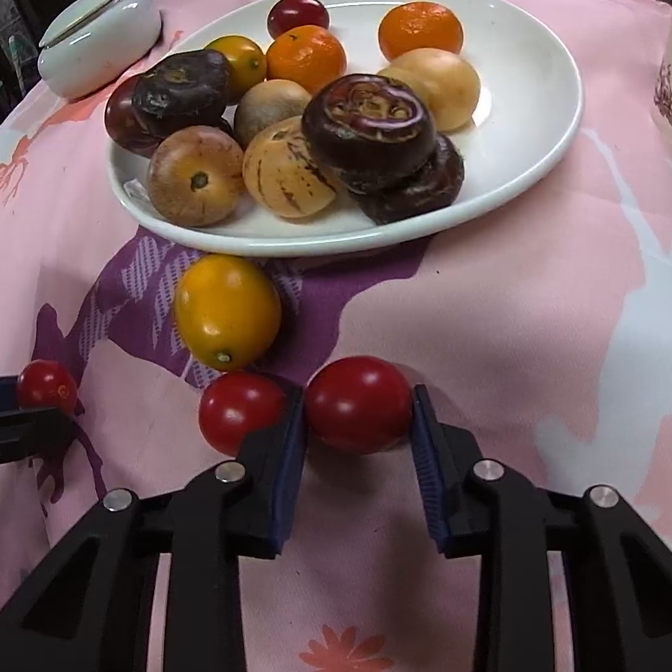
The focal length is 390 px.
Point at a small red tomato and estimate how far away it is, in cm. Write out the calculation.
Position in the image: (357, 399)
Endpoints: (304, 405), (411, 405)
Apparent size = 411 - 304 = 107 px
True size ~ 3.2 cm
Depth = focal length * true size / apparent size = 390 * 3.2 / 107 = 11.7 cm
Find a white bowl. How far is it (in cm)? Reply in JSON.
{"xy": [113, 23], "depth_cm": 23.0}
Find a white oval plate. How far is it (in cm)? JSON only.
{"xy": [525, 121], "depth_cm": 15.9}
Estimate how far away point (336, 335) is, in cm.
13.8
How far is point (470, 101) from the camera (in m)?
0.154
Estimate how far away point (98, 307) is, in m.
0.160
